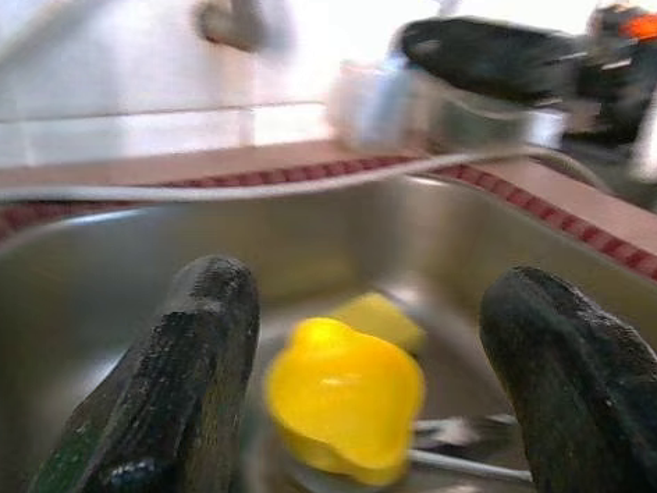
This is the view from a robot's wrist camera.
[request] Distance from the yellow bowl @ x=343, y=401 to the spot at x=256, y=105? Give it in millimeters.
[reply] 271 mm.
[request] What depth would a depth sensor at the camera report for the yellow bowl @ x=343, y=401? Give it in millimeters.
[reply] 382 mm.
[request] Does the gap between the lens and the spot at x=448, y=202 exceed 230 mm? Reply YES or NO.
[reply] YES.
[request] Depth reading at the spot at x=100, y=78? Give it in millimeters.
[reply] 428 mm.
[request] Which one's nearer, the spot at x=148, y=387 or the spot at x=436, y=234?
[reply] The spot at x=148, y=387.
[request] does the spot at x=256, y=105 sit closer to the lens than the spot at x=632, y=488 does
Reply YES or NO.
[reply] NO.
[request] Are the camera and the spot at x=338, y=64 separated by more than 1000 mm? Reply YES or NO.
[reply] NO.
